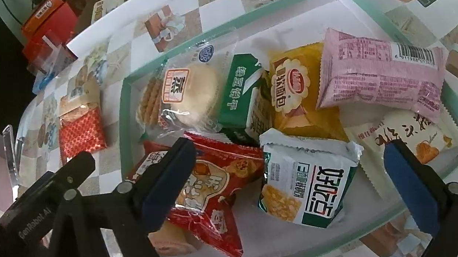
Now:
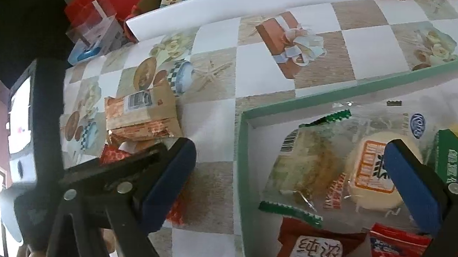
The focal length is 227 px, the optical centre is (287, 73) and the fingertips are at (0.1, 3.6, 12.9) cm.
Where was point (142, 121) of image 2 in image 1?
[77, 107]
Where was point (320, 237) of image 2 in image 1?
[161, 150]
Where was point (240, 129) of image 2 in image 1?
[123, 90]
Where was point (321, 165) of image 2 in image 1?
[150, 94]
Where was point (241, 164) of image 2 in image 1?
[122, 111]
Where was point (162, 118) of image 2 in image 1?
[87, 103]
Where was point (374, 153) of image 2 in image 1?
[172, 77]
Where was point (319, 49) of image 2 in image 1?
[181, 25]
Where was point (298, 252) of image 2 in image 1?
[147, 161]
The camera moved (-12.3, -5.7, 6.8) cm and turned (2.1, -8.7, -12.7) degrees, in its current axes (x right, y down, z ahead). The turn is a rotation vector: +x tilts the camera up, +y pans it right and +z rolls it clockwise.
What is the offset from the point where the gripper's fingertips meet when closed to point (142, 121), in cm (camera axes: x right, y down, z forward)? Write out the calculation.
Same point in image 1: (77, 107)
Lens distortion: too large to triangulate
Depth: about 18.9 cm
Right of the camera: about -14.5 cm
Down from the camera: about 4.8 cm
From the fingertips = (right, down, depth) - fingertips = (-14.5, 4.8, 18.9) - (0.1, 3.6, 12.9) = (-14.6, 1.2, 6.0) cm
Between the fingers? no
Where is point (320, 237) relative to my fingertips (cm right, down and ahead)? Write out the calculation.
Same point in image 1: (161, 150)
Lens distortion: too large to triangulate
Depth: about 12.3 cm
Right of the camera: about 2.2 cm
Down from the camera: about 11.1 cm
From the fingertips = (right, down, depth) - fingertips = (2.2, 11.1, 12.3) - (0.1, 3.6, 12.9) = (2.1, 7.5, -0.6) cm
Between the fingers? no
